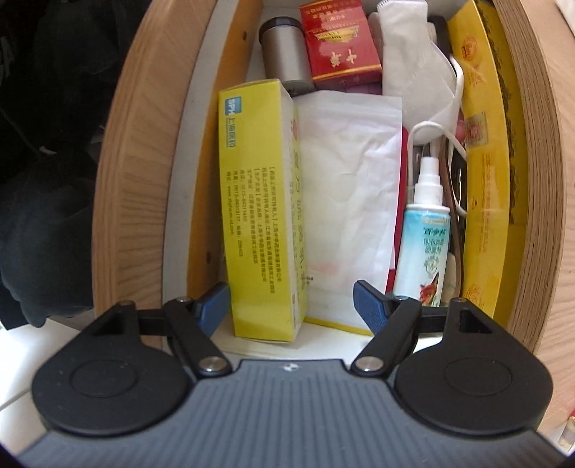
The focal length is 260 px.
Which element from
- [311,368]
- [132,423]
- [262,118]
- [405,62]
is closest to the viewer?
[132,423]

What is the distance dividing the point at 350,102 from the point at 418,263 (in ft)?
0.487

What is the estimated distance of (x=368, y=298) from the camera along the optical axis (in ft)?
0.377

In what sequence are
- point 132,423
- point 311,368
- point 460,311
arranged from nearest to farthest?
1. point 132,423
2. point 311,368
3. point 460,311

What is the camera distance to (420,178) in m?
0.209

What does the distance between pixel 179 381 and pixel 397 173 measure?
213mm

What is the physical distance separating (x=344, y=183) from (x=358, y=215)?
0.094 ft

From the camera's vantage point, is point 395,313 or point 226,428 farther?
point 395,313

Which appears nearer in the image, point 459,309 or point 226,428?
point 226,428

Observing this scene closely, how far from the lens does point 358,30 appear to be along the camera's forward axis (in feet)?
0.638

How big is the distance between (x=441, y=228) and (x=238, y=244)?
166 mm

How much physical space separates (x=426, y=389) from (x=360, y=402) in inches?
0.61

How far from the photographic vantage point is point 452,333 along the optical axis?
63mm

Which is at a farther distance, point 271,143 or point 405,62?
point 405,62

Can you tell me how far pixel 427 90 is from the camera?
0.187 metres

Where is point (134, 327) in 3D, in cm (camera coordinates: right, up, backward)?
(-4.7, -3.2, -6.6)

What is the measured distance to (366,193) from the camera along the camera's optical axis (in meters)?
0.215

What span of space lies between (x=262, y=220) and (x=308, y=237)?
0.215 feet

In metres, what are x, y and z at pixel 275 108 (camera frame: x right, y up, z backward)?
(-0.010, 0.071, -0.160)

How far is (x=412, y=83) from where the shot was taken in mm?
191

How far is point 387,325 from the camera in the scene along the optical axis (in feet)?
0.243

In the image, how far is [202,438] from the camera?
3.3cm

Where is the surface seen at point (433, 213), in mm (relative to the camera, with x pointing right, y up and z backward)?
(120, 7, -203)
